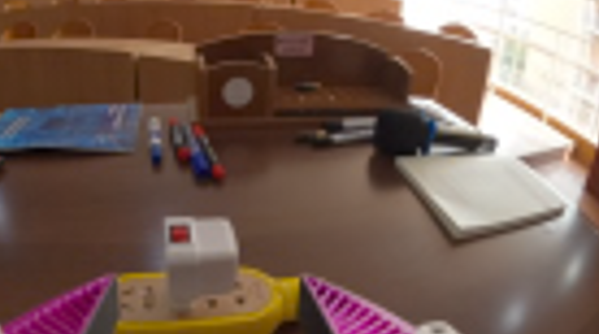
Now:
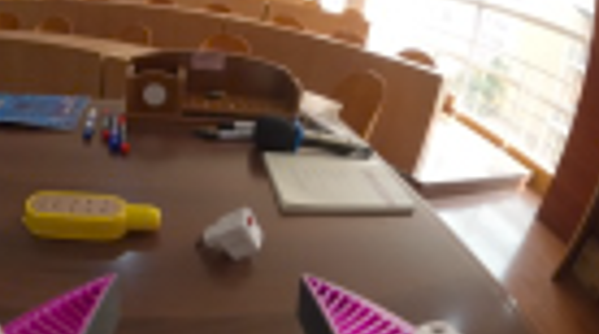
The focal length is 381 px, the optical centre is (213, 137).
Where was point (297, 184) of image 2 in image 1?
[456, 198]
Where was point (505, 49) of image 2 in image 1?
[535, 17]
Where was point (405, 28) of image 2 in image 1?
[436, 3]
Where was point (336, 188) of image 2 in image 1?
[494, 196]
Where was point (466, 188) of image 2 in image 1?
hidden
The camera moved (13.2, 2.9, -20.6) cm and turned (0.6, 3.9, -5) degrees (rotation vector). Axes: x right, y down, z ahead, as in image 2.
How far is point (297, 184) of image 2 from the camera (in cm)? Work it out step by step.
In image 1: (456, 198)
Lens distortion: too large to triangulate
Estimated depth ~ 64.0 cm
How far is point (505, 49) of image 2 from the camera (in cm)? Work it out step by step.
In image 1: (535, 17)
Lens distortion: too large to triangulate
Estimated depth ~ 342.1 cm
